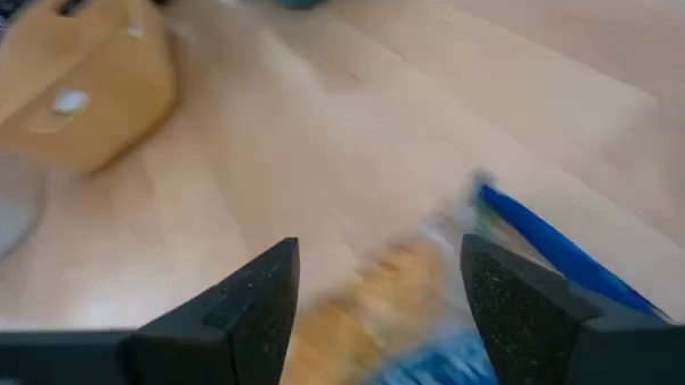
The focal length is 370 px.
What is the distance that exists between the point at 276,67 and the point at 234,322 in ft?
0.806

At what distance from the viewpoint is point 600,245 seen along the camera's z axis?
132 mm

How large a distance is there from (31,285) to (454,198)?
32.6 cm

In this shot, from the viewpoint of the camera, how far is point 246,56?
11.89 inches

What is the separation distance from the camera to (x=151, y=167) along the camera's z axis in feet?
0.944

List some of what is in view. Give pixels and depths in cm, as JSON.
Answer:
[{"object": "packet", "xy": [437, 307], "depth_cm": 14.6}]

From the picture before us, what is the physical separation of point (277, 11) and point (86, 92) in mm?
160

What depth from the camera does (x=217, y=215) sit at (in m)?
0.229

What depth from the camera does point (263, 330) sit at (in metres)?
0.073

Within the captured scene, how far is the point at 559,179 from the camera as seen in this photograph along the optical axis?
0.490 ft

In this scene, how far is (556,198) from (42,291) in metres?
0.345

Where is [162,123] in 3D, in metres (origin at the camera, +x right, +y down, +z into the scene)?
(-0.152, -0.058, 0.312)

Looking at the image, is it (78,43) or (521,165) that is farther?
(78,43)

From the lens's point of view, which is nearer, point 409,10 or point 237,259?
point 237,259

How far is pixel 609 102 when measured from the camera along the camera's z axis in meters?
0.154

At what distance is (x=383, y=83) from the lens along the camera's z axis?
21.9 cm

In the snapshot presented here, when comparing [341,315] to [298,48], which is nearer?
[341,315]

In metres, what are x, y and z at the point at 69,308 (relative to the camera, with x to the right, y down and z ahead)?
(-0.188, 0.080, 0.252)
